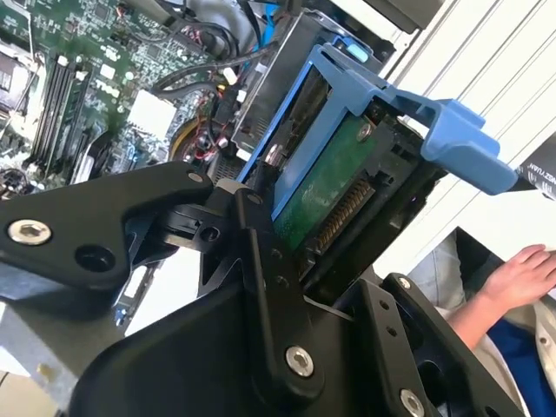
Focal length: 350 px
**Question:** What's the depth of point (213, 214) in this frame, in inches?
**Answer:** Roughly 4.2 inches.

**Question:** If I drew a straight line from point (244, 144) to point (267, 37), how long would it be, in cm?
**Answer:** approx 9.4 centimetres

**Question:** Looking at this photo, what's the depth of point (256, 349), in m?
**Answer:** That's 0.067 metres.

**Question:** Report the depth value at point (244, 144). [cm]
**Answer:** Roughly 28.3 centimetres from the viewpoint.

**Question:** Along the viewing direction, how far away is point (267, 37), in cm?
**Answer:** It's roughly 29.0 centimetres from the lens.

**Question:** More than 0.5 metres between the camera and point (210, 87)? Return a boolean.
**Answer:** False

